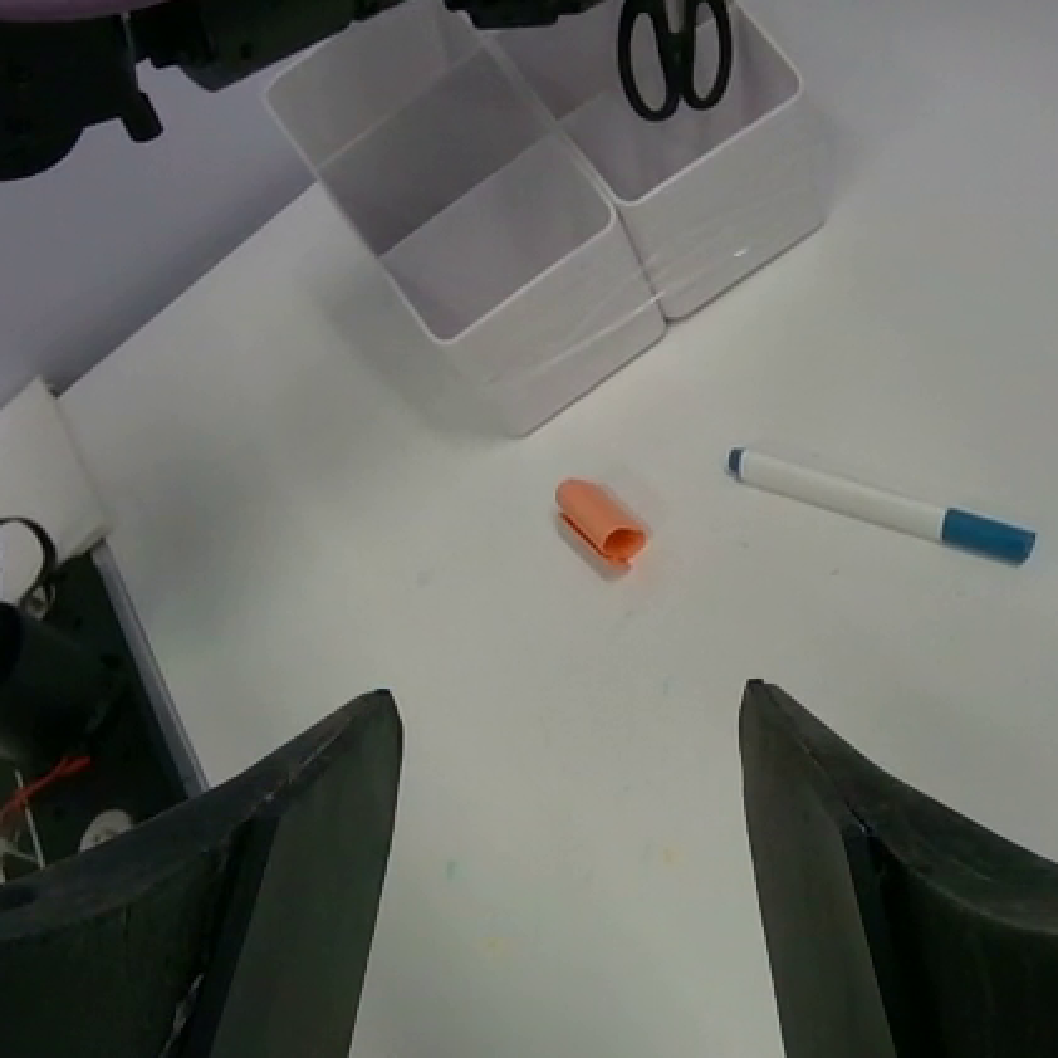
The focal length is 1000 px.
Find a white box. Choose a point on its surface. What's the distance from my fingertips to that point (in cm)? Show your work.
Where the fingertips would meet: at (568, 711), depth ≈ 14.9 cm
White box: at (501, 242), depth ≈ 43.0 cm
Ahead = object depth − fingertip depth = 43.0 − 14.9 = 28.1 cm
Right of the fingertips ≈ -3.9 cm
Down from the fingertips ≈ -16.7 cm
Straight-line distance = √(ahead² + right² + down²) = √(28.1² + (-3.9)² + (-16.7)²) = 32.9 cm
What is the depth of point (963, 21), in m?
0.490
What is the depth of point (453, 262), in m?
0.429
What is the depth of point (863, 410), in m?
0.400
